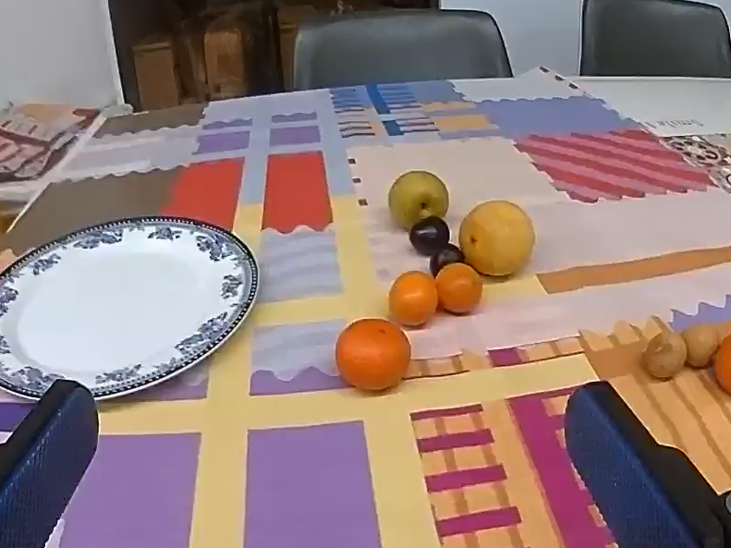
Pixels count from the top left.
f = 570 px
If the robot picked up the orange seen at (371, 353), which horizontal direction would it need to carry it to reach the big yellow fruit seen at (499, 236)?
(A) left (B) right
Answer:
B
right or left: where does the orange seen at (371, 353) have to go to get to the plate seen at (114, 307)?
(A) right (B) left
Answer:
B
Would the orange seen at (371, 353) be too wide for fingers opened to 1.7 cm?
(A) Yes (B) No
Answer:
A
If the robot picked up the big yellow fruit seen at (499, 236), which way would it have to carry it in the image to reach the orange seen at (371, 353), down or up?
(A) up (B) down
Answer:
B
